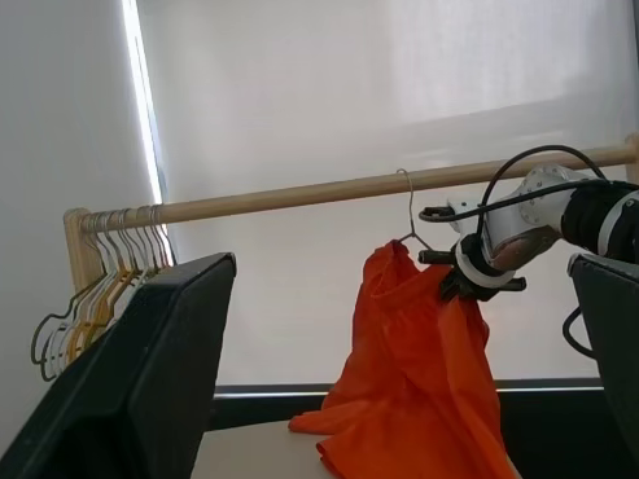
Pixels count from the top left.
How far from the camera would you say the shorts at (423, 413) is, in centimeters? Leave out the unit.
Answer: 62.1
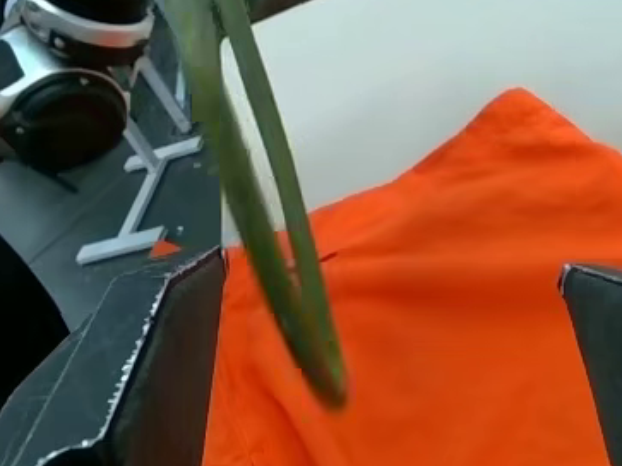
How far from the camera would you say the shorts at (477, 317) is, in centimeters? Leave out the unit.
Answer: 29.8
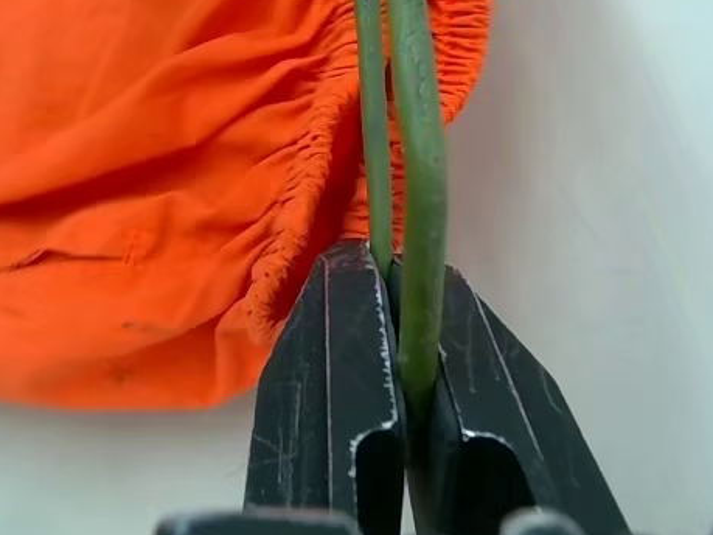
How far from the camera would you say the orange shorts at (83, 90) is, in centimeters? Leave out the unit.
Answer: 14.8
